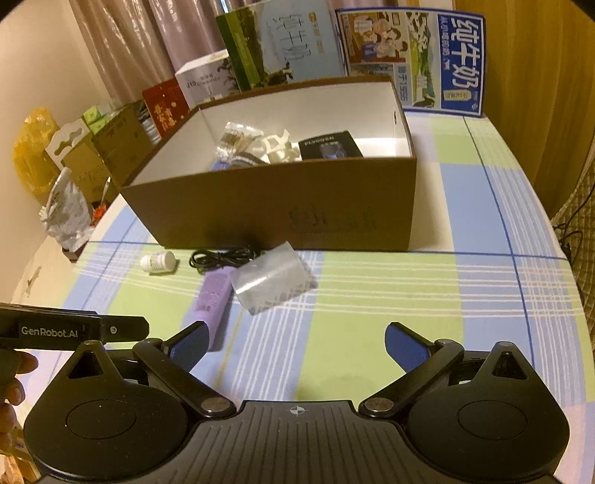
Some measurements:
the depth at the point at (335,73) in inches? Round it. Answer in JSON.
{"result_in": 17}
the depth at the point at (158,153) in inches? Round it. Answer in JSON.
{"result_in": 14}
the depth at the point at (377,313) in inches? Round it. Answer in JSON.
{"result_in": 10}
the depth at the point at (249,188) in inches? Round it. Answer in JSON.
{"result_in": 10}
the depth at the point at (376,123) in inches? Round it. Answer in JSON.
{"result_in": 16}
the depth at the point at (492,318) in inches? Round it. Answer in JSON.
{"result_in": 8}
